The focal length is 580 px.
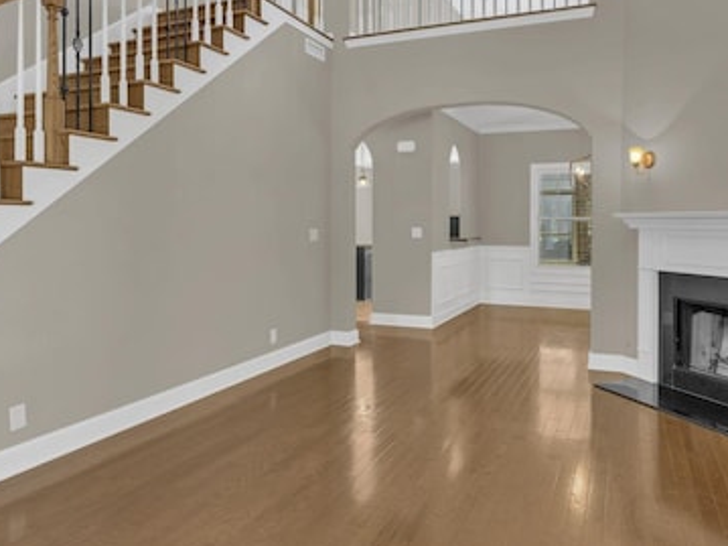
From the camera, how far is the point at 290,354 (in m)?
5.39

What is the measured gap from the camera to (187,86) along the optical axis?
4014 mm

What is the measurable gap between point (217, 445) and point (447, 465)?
4.32 feet

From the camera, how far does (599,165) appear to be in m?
4.79

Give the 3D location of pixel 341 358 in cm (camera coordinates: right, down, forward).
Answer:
(-20, 79, 556)

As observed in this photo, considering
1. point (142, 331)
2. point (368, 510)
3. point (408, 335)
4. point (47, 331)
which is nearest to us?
point (368, 510)

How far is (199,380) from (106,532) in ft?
5.94

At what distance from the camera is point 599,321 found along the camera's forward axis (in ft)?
16.1

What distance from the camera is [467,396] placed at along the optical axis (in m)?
4.32

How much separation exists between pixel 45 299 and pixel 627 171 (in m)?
4.26

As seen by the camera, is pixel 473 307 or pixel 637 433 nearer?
pixel 637 433

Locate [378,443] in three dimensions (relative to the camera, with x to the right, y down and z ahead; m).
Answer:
(0.09, 0.97, 3.44)

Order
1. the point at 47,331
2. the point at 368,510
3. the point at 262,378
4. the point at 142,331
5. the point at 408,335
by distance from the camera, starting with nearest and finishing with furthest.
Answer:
the point at 368,510, the point at 47,331, the point at 142,331, the point at 262,378, the point at 408,335

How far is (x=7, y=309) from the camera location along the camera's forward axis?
3.00 metres

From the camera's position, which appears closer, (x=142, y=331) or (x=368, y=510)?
(x=368, y=510)

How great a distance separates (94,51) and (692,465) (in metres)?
5.39

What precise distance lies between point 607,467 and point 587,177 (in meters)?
6.12

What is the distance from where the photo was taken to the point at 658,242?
4425 mm

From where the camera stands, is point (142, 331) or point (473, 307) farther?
point (473, 307)

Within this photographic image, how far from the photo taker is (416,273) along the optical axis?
713cm

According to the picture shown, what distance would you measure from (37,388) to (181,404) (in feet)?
3.59

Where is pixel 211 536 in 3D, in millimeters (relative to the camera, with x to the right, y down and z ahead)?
(-608, 1059, 2479)

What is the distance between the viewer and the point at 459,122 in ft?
26.4
